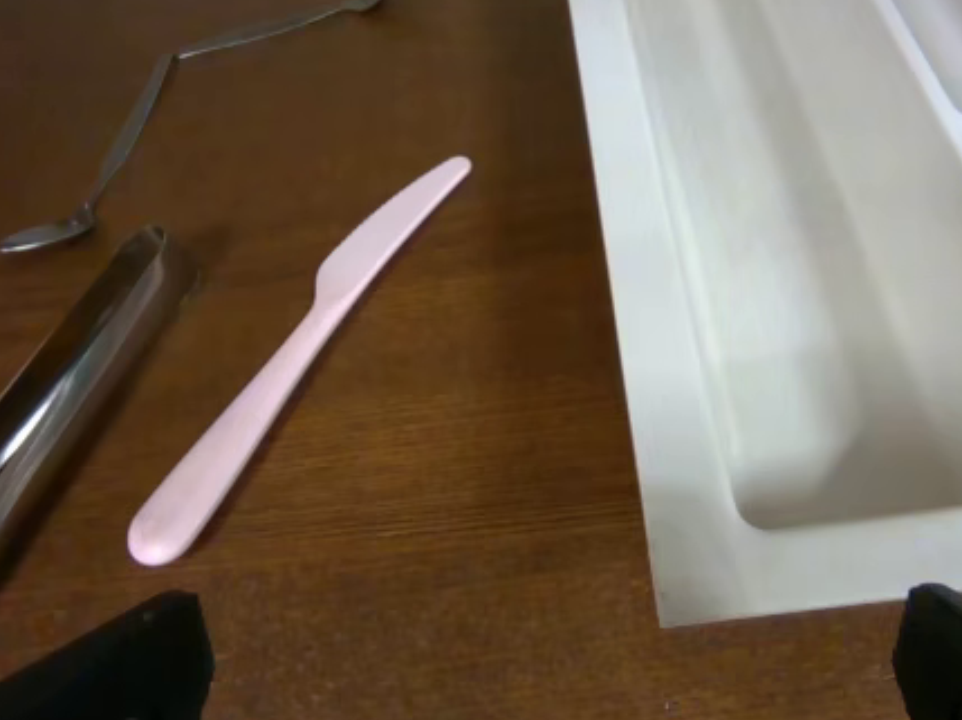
Right now, the pink knife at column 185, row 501 is 6.6 in from the gripper tips.
